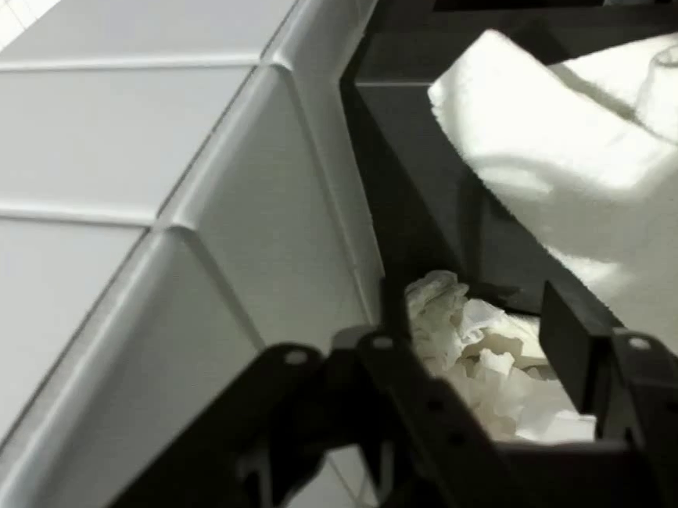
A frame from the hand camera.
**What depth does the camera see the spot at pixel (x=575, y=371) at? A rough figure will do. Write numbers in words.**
six inches

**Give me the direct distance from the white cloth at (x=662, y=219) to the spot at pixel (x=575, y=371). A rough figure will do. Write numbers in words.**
three inches

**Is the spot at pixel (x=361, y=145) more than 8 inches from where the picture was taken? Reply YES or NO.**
YES

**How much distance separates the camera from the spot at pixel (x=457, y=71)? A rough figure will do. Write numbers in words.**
eight inches

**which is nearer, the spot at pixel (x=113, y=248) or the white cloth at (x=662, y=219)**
the spot at pixel (x=113, y=248)

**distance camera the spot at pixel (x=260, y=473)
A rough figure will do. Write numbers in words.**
four inches

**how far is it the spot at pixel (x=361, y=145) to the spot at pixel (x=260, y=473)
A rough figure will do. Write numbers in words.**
seven inches

